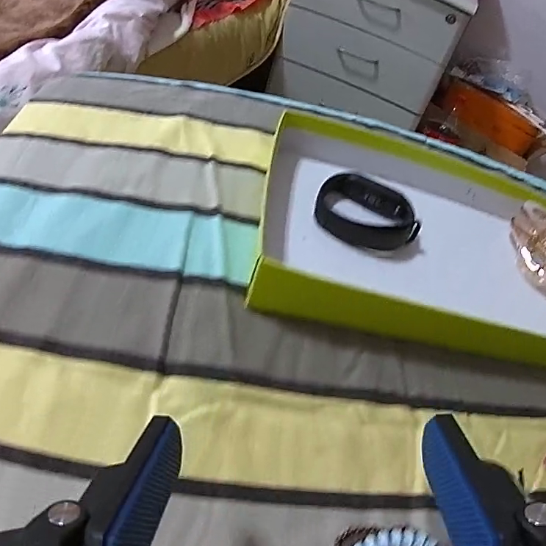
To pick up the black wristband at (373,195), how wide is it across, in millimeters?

69

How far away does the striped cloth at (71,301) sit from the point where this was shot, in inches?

8

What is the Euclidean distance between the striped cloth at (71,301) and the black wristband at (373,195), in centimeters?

19

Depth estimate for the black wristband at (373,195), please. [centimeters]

29

